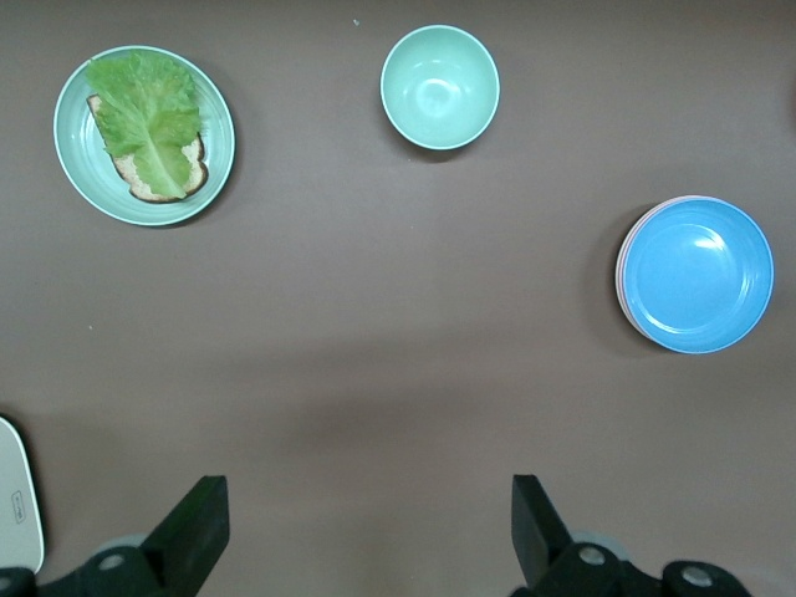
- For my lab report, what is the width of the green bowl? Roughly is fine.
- Approx. 0.14 meters.
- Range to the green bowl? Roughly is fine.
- Approx. 0.58 meters.
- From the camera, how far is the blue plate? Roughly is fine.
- Approx. 0.63 meters.
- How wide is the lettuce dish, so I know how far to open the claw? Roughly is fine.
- Approx. 0.20 meters.
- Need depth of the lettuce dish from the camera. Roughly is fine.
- Approx. 0.55 meters.
